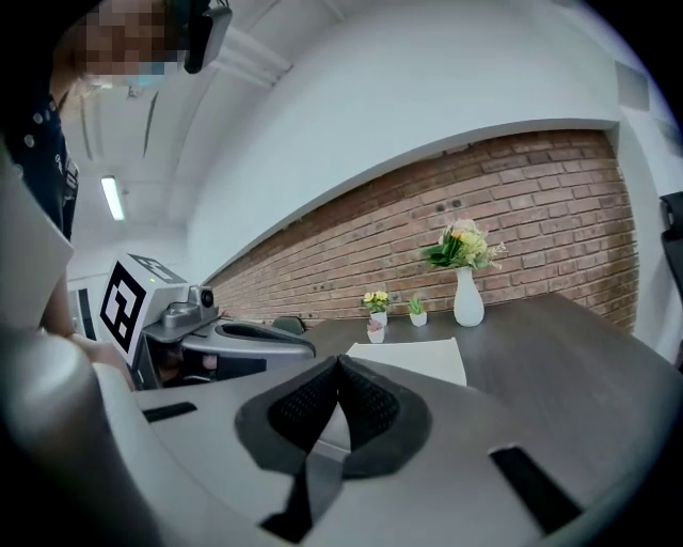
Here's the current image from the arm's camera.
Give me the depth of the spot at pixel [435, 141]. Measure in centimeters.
approximately 45.5 centimeters

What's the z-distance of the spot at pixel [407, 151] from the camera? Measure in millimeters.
approximately 515 millimeters

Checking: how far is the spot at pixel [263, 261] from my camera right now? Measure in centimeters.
approximately 130.8 centimeters

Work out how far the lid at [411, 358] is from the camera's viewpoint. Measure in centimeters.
approximately 29.0 centimeters

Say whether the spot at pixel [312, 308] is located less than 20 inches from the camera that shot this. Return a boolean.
false

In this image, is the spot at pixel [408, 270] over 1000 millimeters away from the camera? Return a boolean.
false

